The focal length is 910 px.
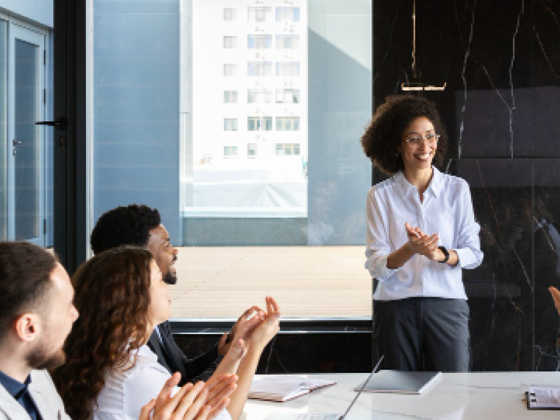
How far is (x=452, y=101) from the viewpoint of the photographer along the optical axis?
4522 mm

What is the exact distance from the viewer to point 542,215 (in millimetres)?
4492

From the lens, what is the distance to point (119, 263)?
2358 millimetres

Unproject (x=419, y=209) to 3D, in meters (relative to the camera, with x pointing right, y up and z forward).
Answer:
(0.59, 0.00, 3.81)

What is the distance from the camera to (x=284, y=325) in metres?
5.02

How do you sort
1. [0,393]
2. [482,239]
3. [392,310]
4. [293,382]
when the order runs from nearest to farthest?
1. [0,393]
2. [293,382]
3. [392,310]
4. [482,239]

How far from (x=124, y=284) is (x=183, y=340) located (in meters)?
2.79

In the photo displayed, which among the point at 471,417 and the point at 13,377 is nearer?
the point at 13,377

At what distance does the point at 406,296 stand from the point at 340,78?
167 centimetres

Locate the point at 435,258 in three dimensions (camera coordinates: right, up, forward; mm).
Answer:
(597, -189, 3463)

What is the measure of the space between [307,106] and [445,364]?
190 cm

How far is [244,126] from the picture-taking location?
512cm

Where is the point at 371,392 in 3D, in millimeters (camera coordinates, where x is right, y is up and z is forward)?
(278, -550, 2763)

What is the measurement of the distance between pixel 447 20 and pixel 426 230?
129 centimetres

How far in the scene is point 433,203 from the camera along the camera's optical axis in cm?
382

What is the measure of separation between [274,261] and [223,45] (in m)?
1.22

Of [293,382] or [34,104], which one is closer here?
[293,382]

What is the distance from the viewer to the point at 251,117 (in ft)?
16.8

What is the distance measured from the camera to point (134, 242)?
327 centimetres

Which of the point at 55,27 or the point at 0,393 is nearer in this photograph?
the point at 0,393

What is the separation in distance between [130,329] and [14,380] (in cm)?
42

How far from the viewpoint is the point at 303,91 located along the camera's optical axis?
5020 millimetres

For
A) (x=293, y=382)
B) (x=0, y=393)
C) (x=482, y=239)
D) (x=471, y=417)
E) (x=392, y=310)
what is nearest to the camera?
(x=0, y=393)
